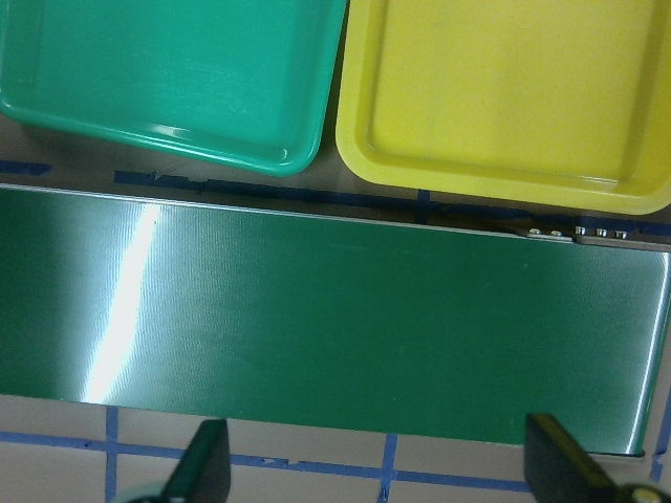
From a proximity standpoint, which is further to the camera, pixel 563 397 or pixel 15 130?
pixel 15 130

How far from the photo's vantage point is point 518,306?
33.2 centimetres

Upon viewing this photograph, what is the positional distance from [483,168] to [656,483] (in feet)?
1.060

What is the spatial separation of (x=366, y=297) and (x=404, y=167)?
10.2 cm

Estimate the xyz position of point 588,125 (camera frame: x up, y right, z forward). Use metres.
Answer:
(0.098, 0.194, 0.375)

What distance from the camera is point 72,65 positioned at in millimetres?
374

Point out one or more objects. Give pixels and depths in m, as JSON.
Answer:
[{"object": "shallow yellow plastic tray", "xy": [503, 94], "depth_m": 0.373}]

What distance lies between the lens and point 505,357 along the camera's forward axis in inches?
13.31

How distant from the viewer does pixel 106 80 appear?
375mm

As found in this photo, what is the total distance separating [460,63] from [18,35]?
0.331m

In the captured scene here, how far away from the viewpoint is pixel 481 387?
342 millimetres

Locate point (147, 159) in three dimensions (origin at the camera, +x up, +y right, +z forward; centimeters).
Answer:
(7.3, -15.1, 38.8)

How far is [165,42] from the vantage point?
37.0 centimetres

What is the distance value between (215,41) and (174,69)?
0.038m

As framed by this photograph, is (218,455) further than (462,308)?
No

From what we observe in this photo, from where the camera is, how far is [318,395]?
1.132 ft

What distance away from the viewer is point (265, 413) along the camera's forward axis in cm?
34.7

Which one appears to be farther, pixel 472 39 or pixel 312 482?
pixel 312 482
